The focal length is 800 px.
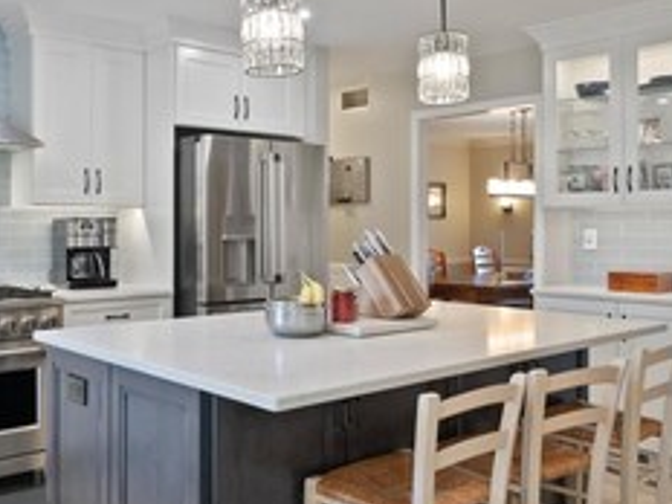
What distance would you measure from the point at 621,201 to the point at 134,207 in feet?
8.90

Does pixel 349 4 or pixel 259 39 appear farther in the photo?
pixel 349 4

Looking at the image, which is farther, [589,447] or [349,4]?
[349,4]

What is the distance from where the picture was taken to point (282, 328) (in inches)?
102

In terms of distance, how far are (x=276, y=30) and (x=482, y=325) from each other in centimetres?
127

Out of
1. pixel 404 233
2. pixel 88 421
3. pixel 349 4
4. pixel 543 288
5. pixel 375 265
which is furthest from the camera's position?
pixel 404 233

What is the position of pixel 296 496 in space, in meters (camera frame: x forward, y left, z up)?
(2.25, 0.12, -0.67)

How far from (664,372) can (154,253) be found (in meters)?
2.75

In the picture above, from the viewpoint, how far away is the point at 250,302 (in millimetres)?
4688

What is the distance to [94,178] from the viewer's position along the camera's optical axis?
14.2ft

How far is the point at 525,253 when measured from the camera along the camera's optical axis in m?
10.7

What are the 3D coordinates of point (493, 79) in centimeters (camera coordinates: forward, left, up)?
(535, -100, 113)

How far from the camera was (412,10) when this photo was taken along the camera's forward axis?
433 centimetres

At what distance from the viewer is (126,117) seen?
447cm

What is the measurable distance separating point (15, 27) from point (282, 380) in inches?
127

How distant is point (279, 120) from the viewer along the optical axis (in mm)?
4939

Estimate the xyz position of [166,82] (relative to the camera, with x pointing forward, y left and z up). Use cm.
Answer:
(444, 97, 96)

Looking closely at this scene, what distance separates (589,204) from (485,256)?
3.77 metres

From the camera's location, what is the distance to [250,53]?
2556 millimetres

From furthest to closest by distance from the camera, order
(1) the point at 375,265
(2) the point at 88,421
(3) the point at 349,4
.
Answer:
1. (3) the point at 349,4
2. (1) the point at 375,265
3. (2) the point at 88,421

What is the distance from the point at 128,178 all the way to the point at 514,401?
9.85ft

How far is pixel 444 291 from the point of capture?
668cm

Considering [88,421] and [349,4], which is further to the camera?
[349,4]
